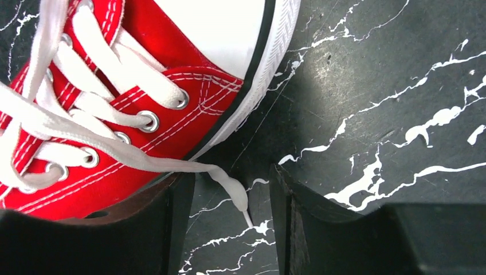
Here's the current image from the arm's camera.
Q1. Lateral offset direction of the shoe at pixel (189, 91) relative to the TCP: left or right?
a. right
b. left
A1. b

